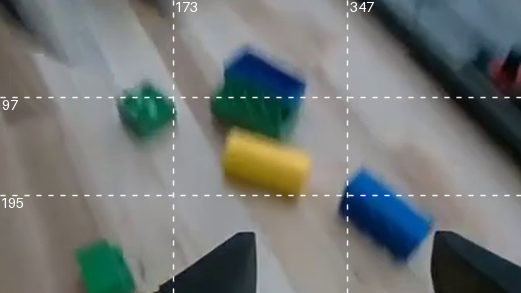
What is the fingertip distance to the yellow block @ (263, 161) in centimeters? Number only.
22.4
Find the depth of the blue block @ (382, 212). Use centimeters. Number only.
31.1
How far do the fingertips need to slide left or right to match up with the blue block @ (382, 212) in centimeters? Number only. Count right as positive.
4.6
